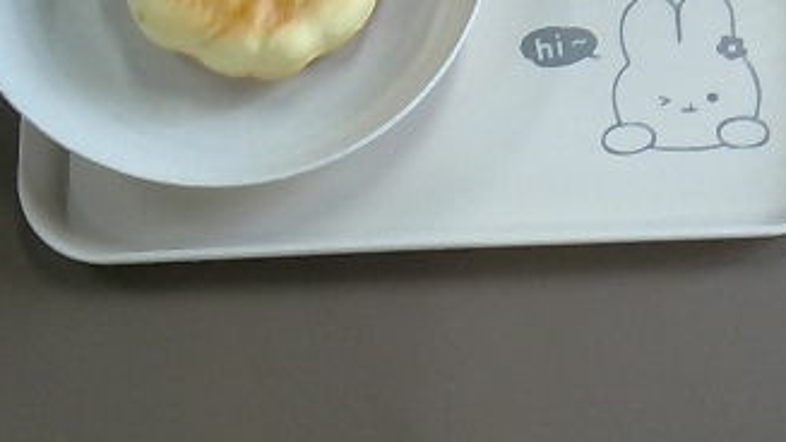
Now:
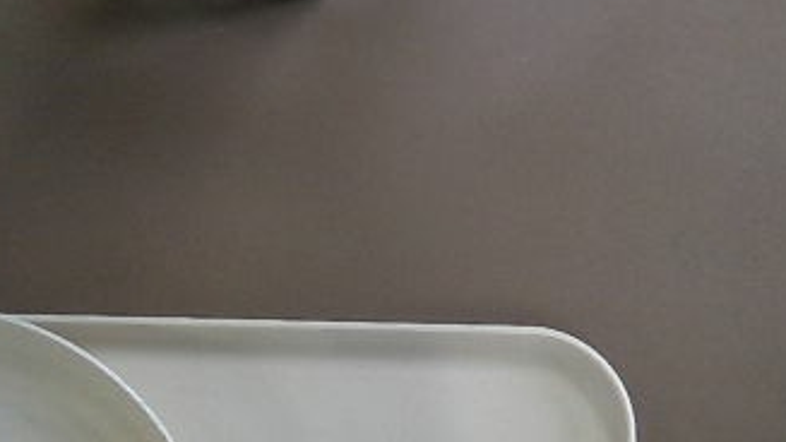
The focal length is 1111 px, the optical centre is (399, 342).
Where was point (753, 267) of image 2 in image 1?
out of view
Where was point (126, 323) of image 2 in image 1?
out of view
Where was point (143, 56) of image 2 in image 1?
out of view
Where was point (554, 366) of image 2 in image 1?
out of view
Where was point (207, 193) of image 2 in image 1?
out of view
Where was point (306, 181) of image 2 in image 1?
out of view
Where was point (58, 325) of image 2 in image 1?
out of view
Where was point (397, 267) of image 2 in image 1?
out of view
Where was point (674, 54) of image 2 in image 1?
out of view
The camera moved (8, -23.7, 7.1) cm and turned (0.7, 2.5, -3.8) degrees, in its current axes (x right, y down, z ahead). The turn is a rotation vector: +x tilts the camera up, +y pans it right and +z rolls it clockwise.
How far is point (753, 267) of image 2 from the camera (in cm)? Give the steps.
Same point in image 1: out of view, so can't triangulate
Estimated depth ≈ 38.0 cm
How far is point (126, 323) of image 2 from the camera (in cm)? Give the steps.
Same point in image 1: out of view, so can't triangulate
Estimated depth ≈ 37.5 cm
